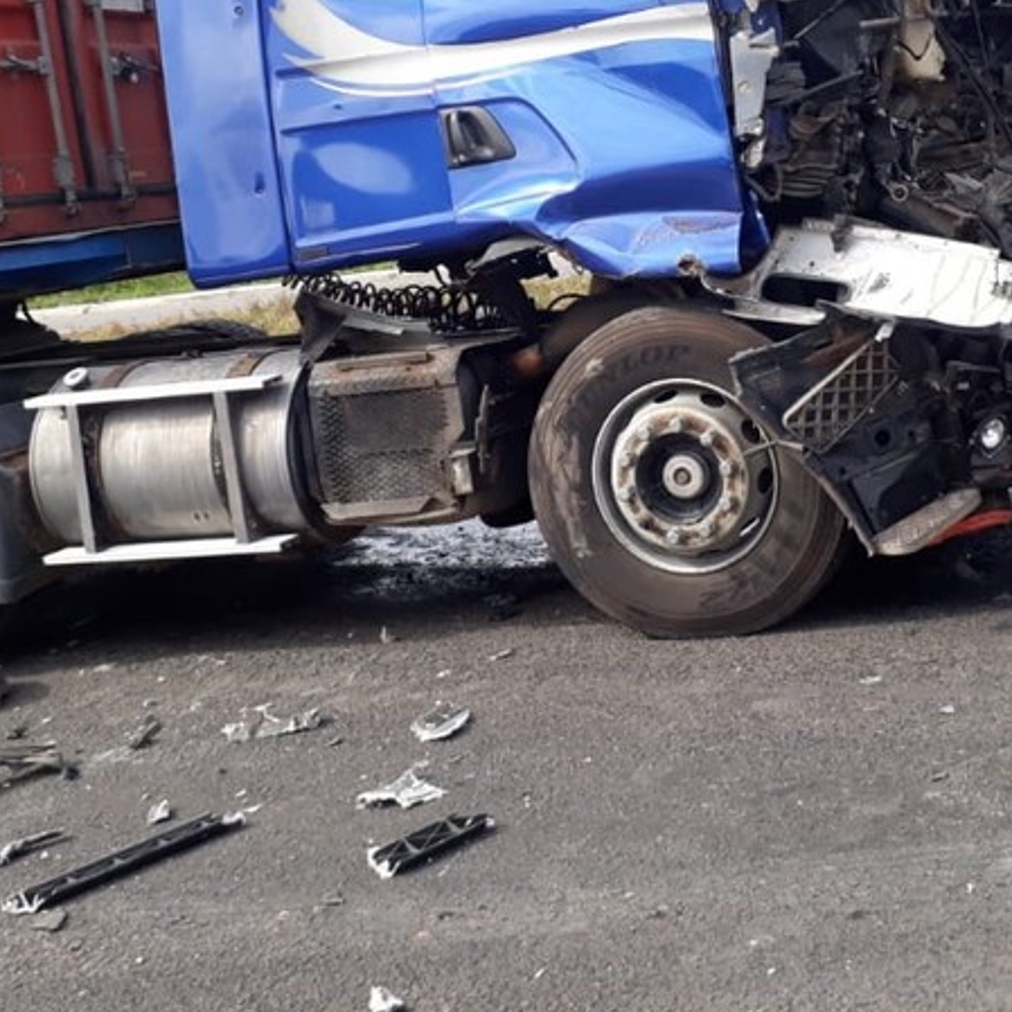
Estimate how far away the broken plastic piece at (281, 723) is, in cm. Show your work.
Edges: (221, 729), (329, 717)
Physical size: about 32.7 cm
Size in pixels = sqrt((329 - 221)^2 + (729 - 717)^2) = 109 px
Focal length: about 1730 px
Depth = focal length * physical size / size in pixels = 1730 * 32.7 / 109 = 519.0 cm
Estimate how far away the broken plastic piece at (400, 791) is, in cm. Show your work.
Edges: (360, 809), (427, 776)
Physical size: about 19.4 cm
Size in pixels = sqrt((427 - 360)^2 + (809 - 776)^2) = 75 px
Depth = focal length * physical size / size in pixels = 1730 * 19.4 / 75 = 447.5 cm
